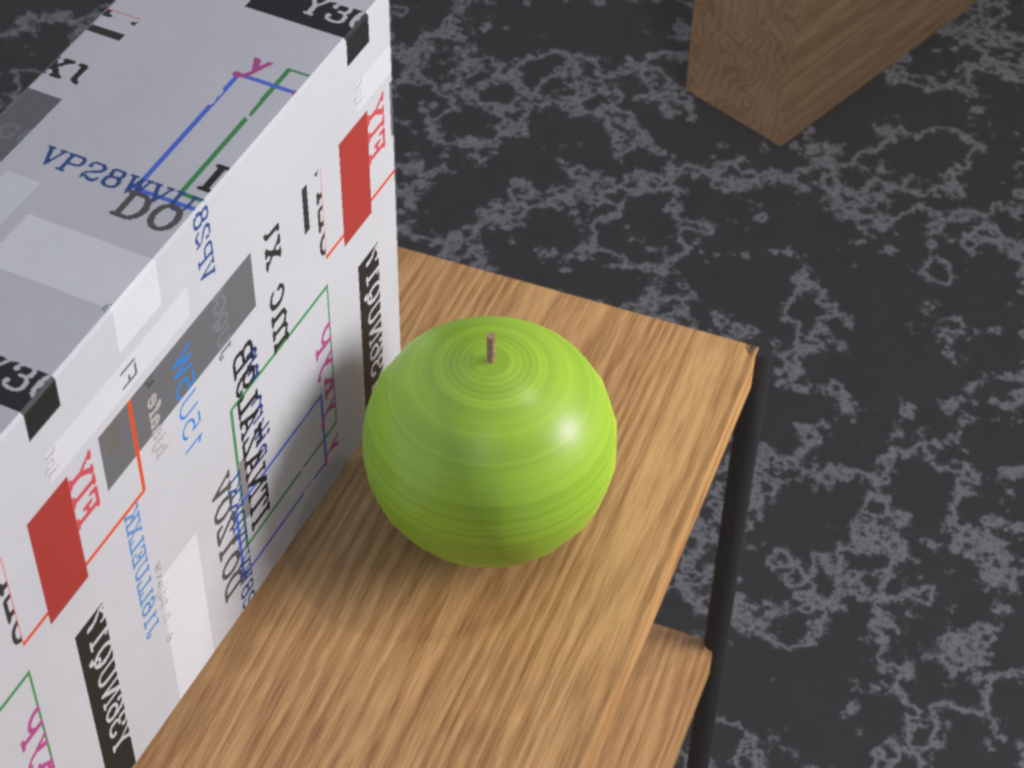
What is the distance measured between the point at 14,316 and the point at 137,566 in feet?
0.293

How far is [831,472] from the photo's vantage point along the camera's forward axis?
2.067m

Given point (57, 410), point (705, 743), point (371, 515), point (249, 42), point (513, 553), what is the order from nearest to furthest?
point (57, 410), point (249, 42), point (513, 553), point (371, 515), point (705, 743)

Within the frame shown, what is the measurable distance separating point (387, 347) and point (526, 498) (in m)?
0.093

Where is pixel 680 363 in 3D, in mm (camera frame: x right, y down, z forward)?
(56, -7, 694)

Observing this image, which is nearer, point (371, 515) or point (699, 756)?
point (371, 515)

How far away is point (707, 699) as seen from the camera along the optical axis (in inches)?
33.19

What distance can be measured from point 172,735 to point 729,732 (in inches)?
51.79

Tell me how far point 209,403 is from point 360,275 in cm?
8.5

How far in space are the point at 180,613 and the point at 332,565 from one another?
2.64 inches

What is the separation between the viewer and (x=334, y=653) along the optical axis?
2.013 ft

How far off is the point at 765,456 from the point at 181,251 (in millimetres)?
1609

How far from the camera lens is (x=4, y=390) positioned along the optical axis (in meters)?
0.468

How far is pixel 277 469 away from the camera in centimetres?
61.0

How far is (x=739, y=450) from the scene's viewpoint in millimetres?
732

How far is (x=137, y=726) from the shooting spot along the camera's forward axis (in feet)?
1.899

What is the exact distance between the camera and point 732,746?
1.850 metres

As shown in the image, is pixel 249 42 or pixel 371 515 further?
pixel 371 515

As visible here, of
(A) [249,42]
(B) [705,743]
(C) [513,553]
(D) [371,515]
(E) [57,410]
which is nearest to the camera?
(E) [57,410]

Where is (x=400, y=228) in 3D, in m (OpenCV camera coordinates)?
(-0.121, -0.169, 2.294)

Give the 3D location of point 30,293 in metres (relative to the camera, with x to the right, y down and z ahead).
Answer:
(-0.112, -0.021, 0.488)

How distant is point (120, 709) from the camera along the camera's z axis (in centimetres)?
56.4
